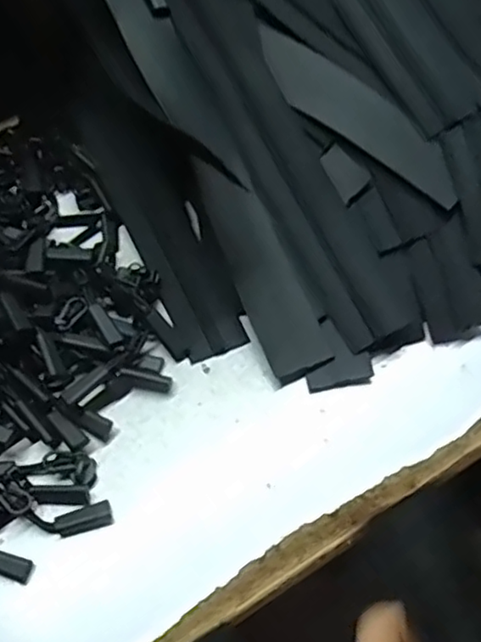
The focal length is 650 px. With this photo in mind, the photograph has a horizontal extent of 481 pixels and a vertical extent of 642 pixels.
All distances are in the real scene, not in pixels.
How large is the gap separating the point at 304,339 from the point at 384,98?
5.04 inches

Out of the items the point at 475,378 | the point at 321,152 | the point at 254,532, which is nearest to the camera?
the point at 254,532

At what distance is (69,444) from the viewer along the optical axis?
11.16 inches

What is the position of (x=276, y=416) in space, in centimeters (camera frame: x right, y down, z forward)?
(1.6, 4.4, 29.5)

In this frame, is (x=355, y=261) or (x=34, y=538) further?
(x=355, y=261)

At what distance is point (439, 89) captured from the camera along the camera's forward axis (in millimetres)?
341

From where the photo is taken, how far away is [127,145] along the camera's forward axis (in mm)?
362

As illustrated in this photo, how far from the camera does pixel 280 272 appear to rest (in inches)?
12.62

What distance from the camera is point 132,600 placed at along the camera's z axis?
9.92 inches

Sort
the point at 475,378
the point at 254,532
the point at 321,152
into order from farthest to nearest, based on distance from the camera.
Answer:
the point at 321,152 > the point at 475,378 > the point at 254,532

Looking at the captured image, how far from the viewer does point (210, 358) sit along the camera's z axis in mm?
313

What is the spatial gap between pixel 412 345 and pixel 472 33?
0.556 feet

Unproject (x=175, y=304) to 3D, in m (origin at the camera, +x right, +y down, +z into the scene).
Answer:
(-0.033, -0.008, 0.329)

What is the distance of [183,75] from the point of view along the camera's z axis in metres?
0.35

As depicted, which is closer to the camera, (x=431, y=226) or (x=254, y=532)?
(x=254, y=532)

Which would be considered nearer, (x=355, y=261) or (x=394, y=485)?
(x=394, y=485)

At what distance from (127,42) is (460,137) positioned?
175 mm

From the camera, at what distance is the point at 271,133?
1.117 feet

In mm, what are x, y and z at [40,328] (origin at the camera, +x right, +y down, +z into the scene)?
(-93, 4, 304)

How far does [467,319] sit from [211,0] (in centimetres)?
20.7

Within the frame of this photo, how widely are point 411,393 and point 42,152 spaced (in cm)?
24.0

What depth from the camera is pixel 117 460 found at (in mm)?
287

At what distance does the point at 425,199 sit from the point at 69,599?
241 millimetres
